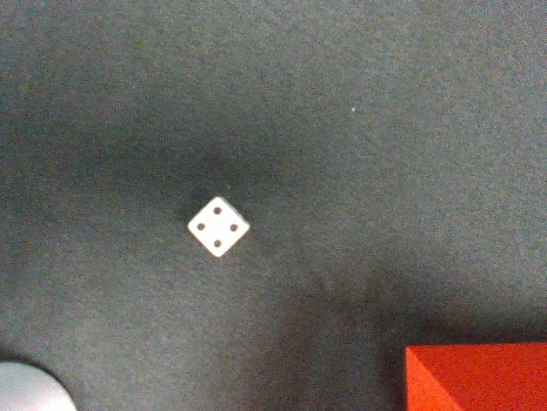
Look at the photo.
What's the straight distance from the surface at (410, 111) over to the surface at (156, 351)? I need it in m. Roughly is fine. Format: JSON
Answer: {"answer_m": 0.13}
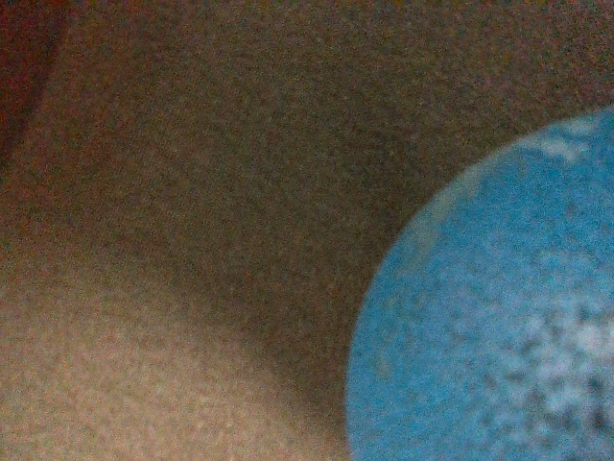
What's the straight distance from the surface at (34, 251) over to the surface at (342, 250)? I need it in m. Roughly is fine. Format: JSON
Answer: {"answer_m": 0.05}
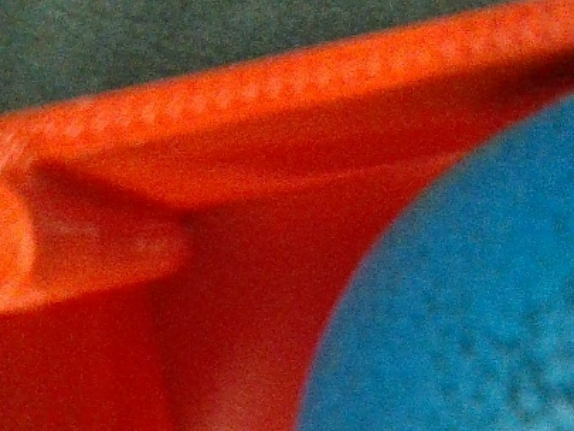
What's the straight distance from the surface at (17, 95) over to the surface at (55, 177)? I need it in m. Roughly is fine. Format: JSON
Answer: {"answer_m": 0.08}
